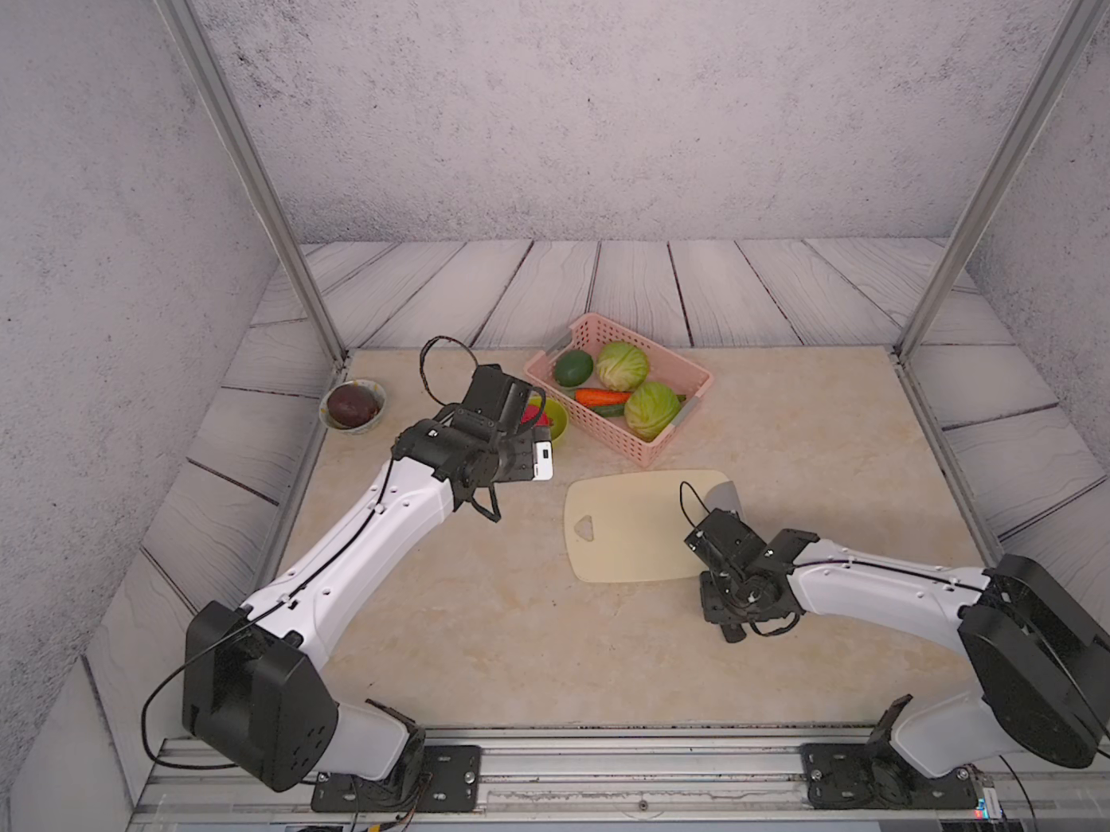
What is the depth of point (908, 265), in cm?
112.0
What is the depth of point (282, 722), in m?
0.40
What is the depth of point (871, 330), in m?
1.24
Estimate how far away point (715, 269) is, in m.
1.12
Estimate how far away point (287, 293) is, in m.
1.11
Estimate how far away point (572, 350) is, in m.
1.18
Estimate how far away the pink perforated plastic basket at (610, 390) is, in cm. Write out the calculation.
True size ~ 24.3 cm
Endpoints: (581, 445), (638, 336)
Size in the image = sqrt((638 - 581)**2 + (445 - 336)**2) = 123 px
Focal length ~ 600 px
Distance from the camera = focal length * true size / size in the image = 600 * 24.3 / 123 = 118.5 cm
